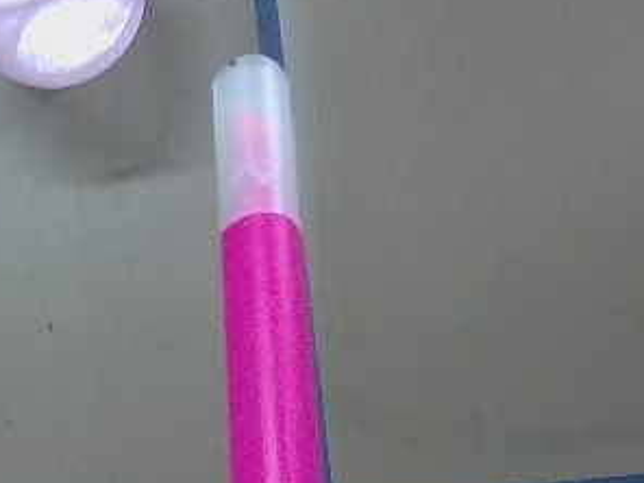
**Question:** So how far away from us is point x=188, y=479 in this picture in inches?
**Answer:** 16.8

**Question:** Give me the depth of point x=423, y=290. Use inches.
**Answer:** 17.4

**Question:** camera to point x=427, y=451 distance pls
Use inches.
**Answer:** 17.0

**Question:** Range to point x=477, y=338 in inches?
**Answer:** 17.3

